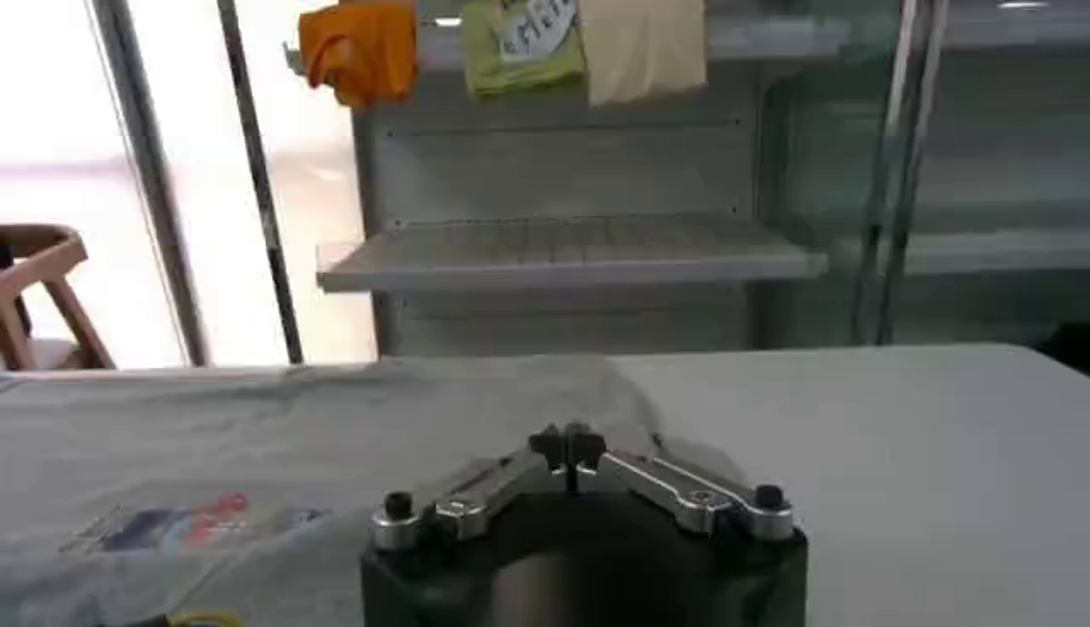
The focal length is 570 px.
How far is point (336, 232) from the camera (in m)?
1.559
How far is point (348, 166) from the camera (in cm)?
150.4
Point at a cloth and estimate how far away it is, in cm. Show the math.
Position in the image: (644, 40)
Edge pixels: (585, 52), (705, 52)
Apparent span = 705 - 585 = 120 px
Actual span ≈ 18.9 cm
Depth = focal length * actual span / apparent span = 570 * 18.9 / 120 = 89.8 cm
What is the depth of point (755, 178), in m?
1.289
